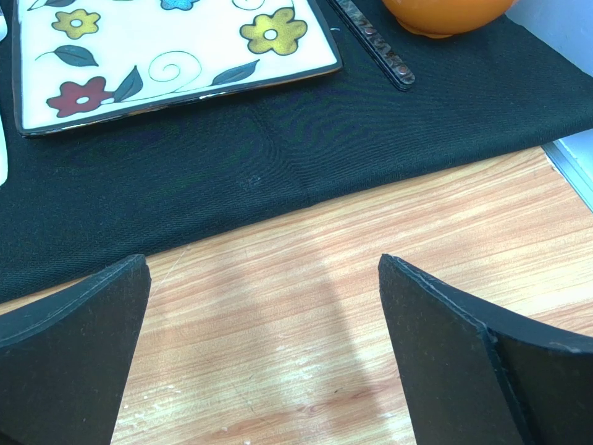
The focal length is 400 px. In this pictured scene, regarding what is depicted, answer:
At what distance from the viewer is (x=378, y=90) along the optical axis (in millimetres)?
275

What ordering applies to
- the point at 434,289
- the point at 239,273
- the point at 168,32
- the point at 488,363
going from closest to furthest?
the point at 488,363 → the point at 434,289 → the point at 239,273 → the point at 168,32

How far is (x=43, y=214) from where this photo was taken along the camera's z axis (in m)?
0.216

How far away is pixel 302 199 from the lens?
0.230m

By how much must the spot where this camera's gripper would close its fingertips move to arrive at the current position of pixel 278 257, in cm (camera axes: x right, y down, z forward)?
(0.2, 0.3, 7.5)

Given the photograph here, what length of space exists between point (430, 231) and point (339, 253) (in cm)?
5.6

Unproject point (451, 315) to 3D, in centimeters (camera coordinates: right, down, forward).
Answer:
(3.5, 2.1, 9.4)

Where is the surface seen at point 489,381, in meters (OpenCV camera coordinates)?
(0.036, 0.030, 0.078)

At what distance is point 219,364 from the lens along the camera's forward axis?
0.195 m

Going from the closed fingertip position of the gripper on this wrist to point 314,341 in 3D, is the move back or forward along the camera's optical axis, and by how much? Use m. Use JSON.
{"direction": "forward", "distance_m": 0.055}

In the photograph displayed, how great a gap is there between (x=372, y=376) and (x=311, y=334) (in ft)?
0.118

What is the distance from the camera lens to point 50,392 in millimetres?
81

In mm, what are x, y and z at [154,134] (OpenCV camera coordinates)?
(-90, -56, 245)

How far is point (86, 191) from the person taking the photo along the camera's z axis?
0.224m

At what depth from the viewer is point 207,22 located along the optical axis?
291mm

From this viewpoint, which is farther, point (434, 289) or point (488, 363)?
point (434, 289)

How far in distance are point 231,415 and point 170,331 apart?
5.1 centimetres

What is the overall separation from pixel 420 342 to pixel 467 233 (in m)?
0.144

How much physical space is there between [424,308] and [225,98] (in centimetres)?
20.2

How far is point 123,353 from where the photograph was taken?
121 mm

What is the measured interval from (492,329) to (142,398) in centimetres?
16.5

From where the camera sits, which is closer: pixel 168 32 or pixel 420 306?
pixel 420 306

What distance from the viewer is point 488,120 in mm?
266

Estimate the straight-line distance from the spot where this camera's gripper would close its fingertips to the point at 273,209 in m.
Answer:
0.082

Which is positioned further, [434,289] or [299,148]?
[299,148]

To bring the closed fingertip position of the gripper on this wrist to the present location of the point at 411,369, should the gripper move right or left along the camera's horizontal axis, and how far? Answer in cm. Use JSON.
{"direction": "right", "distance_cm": 4.6}

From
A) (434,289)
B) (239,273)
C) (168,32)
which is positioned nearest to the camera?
(434,289)
